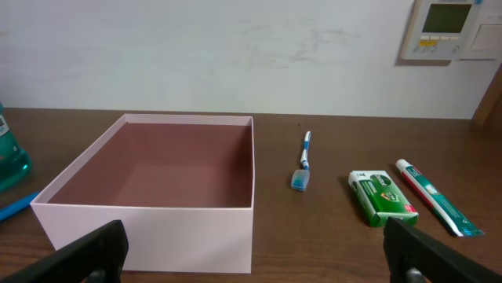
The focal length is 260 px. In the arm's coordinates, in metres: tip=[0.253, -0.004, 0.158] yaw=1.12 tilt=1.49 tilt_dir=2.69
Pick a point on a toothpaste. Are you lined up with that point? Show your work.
Toothpaste: at (460, 226)
Going straight down, the gripper lands: below the picture
Offset right in the picture ≈ 0.263 m
Offset up in the picture ≈ 0.155 m
Picture right, in the arm's axes = (cos(yaw), sin(yaw)) = (cos(1.12), sin(1.12)) = (0.436, 0.900)
Picture up, in the arm's axes = (-sin(yaw), cos(yaw)) = (-0.900, 0.436)
Move = offset right × picture right + offset up × picture up = 0.263 × (0.436, 0.900) + 0.155 × (-0.900, 0.436) = (-0.025, 0.304) m
Target = tip + move = (0.253, -0.004) + (-0.025, 0.304) = (0.228, 0.300) m
Length of the move = √((-0.025)² + 0.304²) = 0.305 m
Lined up (within 0.02 m)? 0.305 ≥ 0.02, so no
